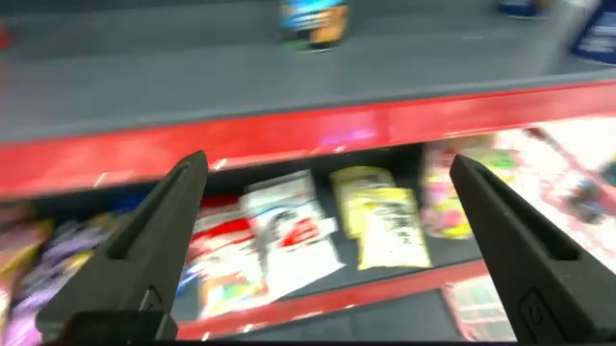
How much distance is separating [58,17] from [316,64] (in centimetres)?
37.3

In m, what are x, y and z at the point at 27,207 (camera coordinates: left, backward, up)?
(0.577, -0.649, -0.057)

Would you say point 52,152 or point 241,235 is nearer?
point 52,152

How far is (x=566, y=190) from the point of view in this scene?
0.565 m

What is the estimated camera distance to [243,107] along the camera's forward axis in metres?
0.273

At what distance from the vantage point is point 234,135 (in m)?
0.270

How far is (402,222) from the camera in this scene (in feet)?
2.177

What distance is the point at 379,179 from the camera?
74.7 cm

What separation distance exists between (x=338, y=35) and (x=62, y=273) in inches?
24.93

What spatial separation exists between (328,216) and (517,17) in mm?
470

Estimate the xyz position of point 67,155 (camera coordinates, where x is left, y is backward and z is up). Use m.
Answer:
(0.191, -0.250, 0.019)

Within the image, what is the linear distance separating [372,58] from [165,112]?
21.9 cm

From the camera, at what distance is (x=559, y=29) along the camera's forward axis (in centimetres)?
41.3

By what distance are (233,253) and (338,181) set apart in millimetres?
296

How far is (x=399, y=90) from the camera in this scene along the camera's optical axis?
0.293 meters

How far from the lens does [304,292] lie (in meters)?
0.583

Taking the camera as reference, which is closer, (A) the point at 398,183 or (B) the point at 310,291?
(B) the point at 310,291

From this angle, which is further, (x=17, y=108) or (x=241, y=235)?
(x=241, y=235)

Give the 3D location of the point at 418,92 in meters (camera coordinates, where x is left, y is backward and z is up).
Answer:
(-0.102, -0.292, 0.080)

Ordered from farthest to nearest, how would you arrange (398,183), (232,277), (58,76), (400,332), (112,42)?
1. (400,332)
2. (398,183)
3. (232,277)
4. (112,42)
5. (58,76)

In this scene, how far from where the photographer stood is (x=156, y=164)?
26.6 centimetres

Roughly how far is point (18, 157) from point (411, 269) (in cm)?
59.7

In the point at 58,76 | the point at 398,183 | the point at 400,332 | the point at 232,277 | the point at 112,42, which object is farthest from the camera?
the point at 400,332
